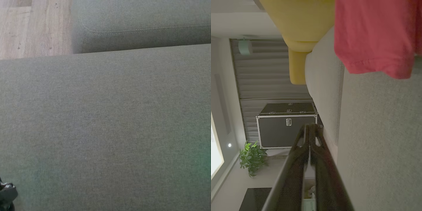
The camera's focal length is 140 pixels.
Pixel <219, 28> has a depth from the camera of two hundred twenty-seven centimetres.
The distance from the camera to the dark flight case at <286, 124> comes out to two hundred seventy-nine centimetres.
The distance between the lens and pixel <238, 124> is three hundred eighty-nine centimetres.
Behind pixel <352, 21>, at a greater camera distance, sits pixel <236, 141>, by three hundred eighty-one centimetres.
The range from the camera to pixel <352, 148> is twenty-nine centimetres.
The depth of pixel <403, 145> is sixteen centimetres.
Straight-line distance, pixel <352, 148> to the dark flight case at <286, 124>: two hundred sixty centimetres.
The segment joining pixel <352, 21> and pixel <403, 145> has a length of sixteen centimetres.
